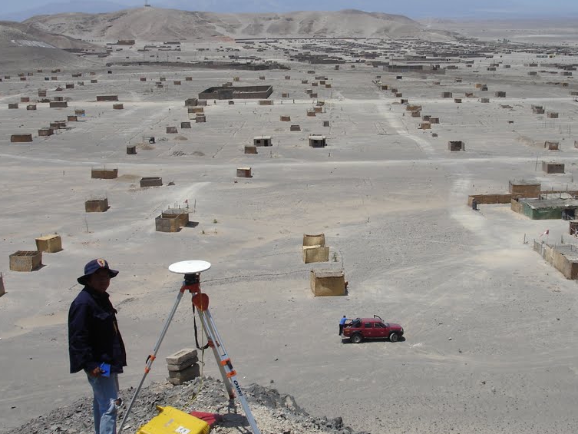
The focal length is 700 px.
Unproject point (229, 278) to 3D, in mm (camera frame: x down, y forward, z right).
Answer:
(1728, 19850, -1657)

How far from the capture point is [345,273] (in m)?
19.9

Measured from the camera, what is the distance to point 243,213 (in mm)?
27453

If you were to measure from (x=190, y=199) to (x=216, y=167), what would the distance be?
7.34 metres

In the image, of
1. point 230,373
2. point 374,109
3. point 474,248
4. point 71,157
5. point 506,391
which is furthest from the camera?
point 374,109

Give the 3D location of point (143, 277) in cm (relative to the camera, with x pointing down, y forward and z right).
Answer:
(171, 2006, -411)

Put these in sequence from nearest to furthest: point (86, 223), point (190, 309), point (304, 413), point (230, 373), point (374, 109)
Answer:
1. point (230, 373)
2. point (304, 413)
3. point (190, 309)
4. point (86, 223)
5. point (374, 109)

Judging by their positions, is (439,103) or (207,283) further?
(439,103)

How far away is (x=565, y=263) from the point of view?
62.7ft

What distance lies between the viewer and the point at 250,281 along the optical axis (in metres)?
19.6

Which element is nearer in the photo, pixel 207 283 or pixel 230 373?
pixel 230 373

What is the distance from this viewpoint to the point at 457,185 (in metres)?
31.8

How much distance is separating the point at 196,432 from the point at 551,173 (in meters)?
31.3

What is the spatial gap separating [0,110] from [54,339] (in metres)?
48.6

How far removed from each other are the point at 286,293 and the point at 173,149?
2470 cm

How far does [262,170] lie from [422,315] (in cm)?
2006

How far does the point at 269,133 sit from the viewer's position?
46.8 meters

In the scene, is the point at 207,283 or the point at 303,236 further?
the point at 303,236

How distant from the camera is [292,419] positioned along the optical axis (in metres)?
8.26

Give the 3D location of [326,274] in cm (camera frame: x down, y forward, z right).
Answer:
(149, 1814, 98)

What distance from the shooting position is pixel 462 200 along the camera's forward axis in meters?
28.9

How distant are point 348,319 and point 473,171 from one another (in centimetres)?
2073

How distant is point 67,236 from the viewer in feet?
80.2
